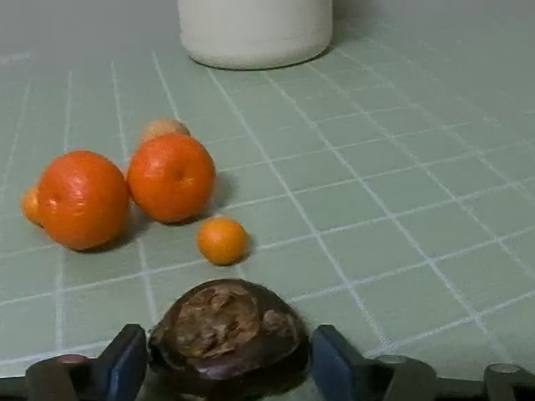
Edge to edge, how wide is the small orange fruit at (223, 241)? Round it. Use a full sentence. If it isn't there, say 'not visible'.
In reality, the small orange fruit at (223, 241) is 2 centimeters wide.

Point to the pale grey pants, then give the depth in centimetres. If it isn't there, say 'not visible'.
not visible

